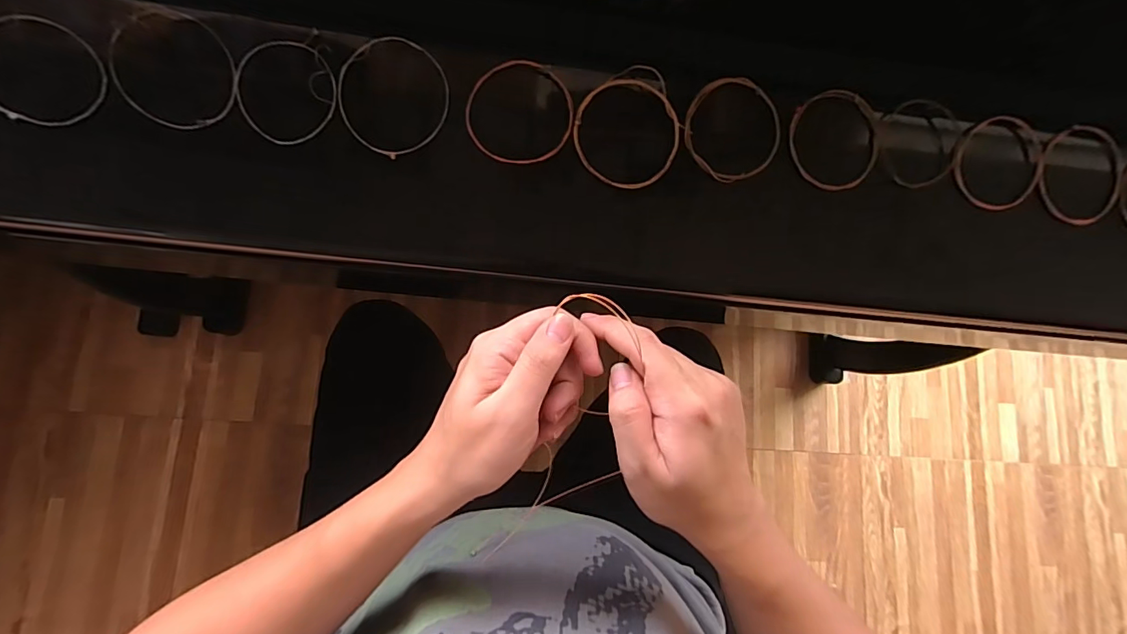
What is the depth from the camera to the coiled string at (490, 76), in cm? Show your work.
Opposite edges: (463, 114), (574, 113)
True size parallel to the image plane ≈ 7.7 cm
Apparent size = √((574 − 463)² + (114 − 113)²) = 111 px
Focal length ≈ 480 px
Depth = focal length × true size / apparent size = 480 × 7.7 / 111 = 33.3 cm
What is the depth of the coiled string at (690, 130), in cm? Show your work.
Opposite edges: (730, 77), (730, 183)
True size parallel to the image plane ≈ 7.8 cm
Apparent size = 183 − 77 = 106 px
Depth = focal length × true size / apparent size = 480 × 7.8 / 106 = 35.3 cm
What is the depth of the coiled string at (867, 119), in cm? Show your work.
Opposite edges: (834, 89), (834, 192)
True size parallel to the image plane ≈ 7.7 cm
Apparent size = 192 − 89 = 103 px
Depth = focal length × true size / apparent size = 480 × 7.7 / 103 = 35.9 cm
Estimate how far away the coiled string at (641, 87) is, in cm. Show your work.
Opposite edges: (636, 65), (636, 190)
True size parallel to the image plane ≈ 8.8 cm
Apparent size = 190 − 65 = 125 px
Depth = focal length × true size / apparent size = 480 × 8.8 / 125 = 33.8 cm
